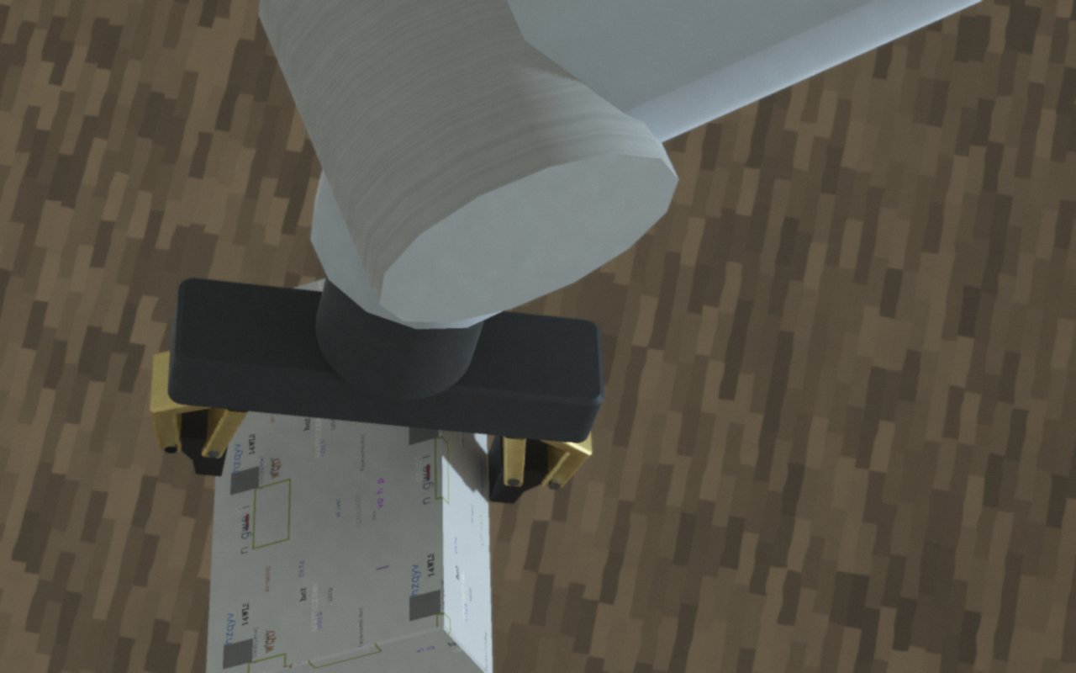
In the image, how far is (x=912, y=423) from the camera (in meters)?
2.30

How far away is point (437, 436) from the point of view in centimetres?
95.6

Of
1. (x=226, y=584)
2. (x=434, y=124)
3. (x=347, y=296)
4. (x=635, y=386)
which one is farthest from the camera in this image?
(x=635, y=386)

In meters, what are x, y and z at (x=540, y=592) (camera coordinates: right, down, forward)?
(0.002, 0.216, 2.279)

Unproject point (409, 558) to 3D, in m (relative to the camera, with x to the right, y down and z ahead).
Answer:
(-0.044, 0.076, 0.931)

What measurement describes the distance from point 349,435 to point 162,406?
0.08m

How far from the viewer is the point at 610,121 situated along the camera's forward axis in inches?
30.51

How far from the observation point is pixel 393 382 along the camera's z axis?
2.921 ft

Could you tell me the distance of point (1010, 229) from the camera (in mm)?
2344

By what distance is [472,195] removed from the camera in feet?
2.49

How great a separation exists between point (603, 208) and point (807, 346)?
5.058 feet

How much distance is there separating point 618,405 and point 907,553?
278 mm

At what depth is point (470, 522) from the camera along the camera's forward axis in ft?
3.14

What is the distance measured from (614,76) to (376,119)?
0.228 feet

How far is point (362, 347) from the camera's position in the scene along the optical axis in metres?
0.88

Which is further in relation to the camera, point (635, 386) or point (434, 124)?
point (635, 386)

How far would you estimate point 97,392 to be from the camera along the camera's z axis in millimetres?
2375

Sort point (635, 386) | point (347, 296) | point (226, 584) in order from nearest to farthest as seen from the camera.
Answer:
point (347, 296), point (226, 584), point (635, 386)

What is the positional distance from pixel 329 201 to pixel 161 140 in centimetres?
163.8

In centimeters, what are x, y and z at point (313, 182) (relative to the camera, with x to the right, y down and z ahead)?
(-20.1, -13.8, 242.0)

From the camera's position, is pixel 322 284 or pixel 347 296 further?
pixel 322 284

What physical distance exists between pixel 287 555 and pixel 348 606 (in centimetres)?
3.7
